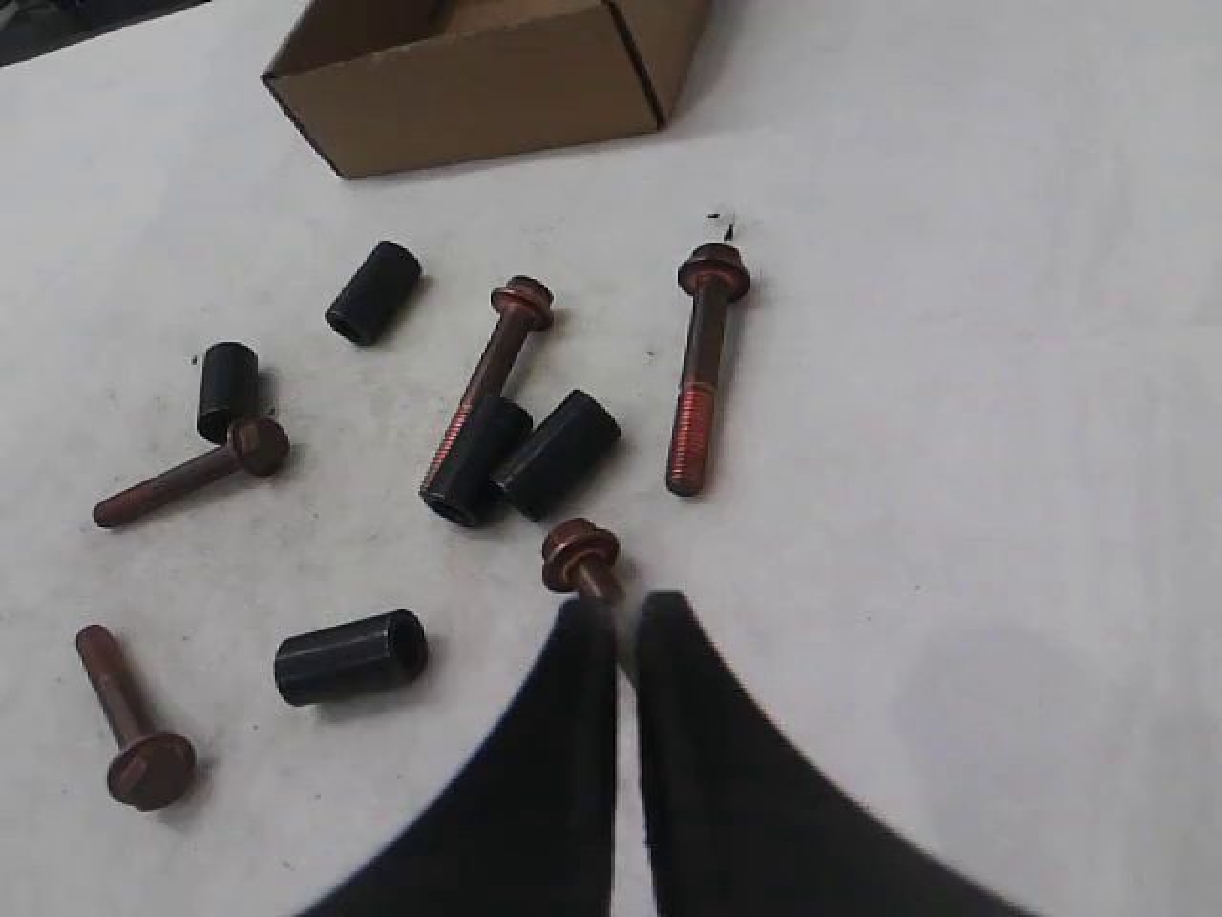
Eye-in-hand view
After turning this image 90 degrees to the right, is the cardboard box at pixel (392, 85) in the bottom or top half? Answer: Top.
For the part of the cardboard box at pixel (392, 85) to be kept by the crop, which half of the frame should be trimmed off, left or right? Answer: Right.
